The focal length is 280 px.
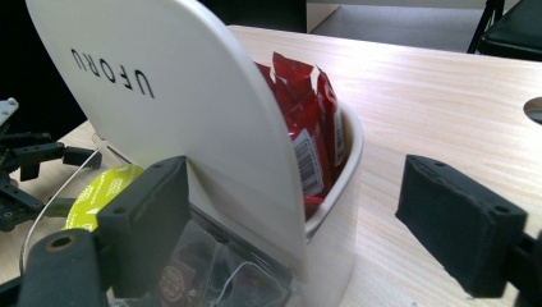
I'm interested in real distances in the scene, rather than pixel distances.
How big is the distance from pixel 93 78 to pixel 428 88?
339 mm

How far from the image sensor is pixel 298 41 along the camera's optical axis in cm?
47.6

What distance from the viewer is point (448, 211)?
0.08 m

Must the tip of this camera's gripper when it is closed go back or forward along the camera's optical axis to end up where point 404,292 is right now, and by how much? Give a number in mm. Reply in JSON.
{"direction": "forward", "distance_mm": 81}

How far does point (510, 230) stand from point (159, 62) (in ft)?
0.32

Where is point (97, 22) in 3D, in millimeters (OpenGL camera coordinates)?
(-50, 38, -80)

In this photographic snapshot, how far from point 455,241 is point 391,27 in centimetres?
192.4

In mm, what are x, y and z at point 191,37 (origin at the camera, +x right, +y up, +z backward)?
(-19, 28, -67)

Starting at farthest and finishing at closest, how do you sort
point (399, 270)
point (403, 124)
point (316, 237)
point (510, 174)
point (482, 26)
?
point (482, 26) > point (403, 124) > point (510, 174) > point (399, 270) > point (316, 237)

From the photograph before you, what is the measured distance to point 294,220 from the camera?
3.16 inches

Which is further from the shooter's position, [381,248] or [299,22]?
[299,22]

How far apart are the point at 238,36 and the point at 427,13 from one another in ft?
5.47

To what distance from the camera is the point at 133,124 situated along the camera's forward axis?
10.8 cm

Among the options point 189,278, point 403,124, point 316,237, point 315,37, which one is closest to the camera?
point 316,237

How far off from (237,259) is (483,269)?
9.2 centimetres

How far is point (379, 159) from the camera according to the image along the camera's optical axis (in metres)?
0.27

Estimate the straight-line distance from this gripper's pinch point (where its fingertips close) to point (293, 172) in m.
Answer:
0.04

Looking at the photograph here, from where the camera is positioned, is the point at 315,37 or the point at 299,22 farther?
the point at 299,22

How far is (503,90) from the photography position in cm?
29.9

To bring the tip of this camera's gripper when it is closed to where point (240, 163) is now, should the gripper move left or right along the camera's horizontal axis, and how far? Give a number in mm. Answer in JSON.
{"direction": "left", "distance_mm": 18}

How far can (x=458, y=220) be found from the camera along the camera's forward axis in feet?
0.24

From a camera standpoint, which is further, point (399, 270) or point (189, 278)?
point (399, 270)

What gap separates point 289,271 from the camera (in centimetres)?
9.8

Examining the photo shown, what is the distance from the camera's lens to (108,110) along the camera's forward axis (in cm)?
12.8

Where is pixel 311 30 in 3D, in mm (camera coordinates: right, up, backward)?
(279, 845, -1902)

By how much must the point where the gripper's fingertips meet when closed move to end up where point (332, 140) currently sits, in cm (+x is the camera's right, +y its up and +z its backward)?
(1.8, 1.2, -0.8)

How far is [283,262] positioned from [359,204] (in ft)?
0.54
